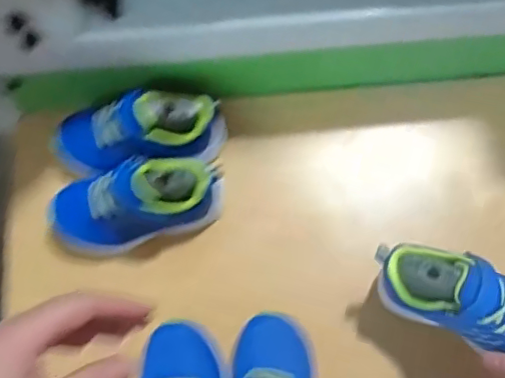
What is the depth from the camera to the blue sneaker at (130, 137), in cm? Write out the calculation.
Opposite edges: (53, 141), (224, 119)
Actual size across the view ≈ 16.2 cm
Size in pixels = √((224 − 53)² + (141 − 119)²) = 172 px
Focal length ≈ 570 px
Distance from the camera = focal length × actual size / size in pixels = 570 × 16.2 / 172 = 53.7 cm
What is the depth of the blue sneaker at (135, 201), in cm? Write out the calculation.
Opposite edges: (50, 228), (222, 178)
Actual size across the view ≈ 16.2 cm
Size in pixels = √((222 − 50)² + (228 − 178)²) = 179 px
Distance from the camera = focal length × actual size / size in pixels = 570 × 16.2 / 179 = 51.6 cm
